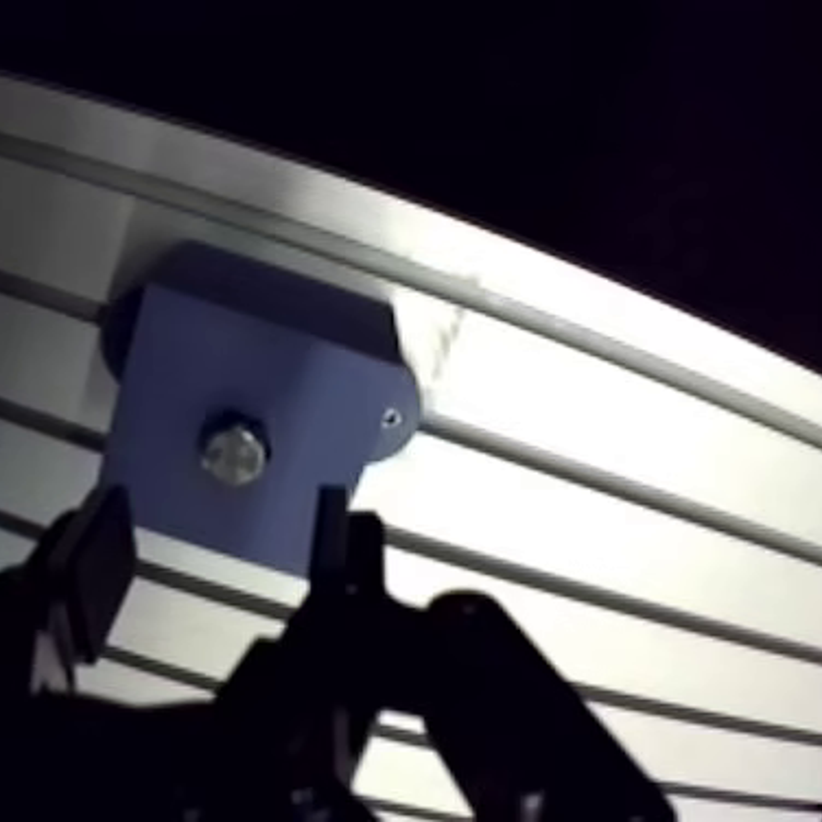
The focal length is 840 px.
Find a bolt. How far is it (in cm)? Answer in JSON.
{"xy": [235, 449], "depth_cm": 23.2}
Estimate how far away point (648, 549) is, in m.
0.335
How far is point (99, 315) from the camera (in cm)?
29.9
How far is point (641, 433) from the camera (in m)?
0.314
